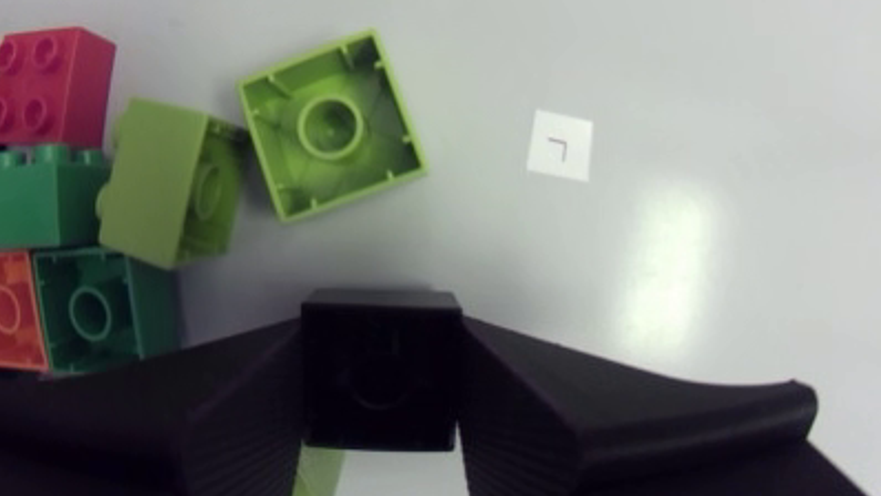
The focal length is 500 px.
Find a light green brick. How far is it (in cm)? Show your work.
Position in the image: (330, 122)
Endpoints: (257, 153), (398, 101)
Size in the image = √((398 − 257)² + (153 − 101)²) = 150 px
Real size ≈ 3.1 cm
Depth = focal length × real size ÷ size in the image = 500 × 3.1 ÷ 150 = 10.3 cm
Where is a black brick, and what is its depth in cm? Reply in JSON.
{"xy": [381, 366], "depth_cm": 9.8}
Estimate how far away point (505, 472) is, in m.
0.064
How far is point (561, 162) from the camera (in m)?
0.118
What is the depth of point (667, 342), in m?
0.116
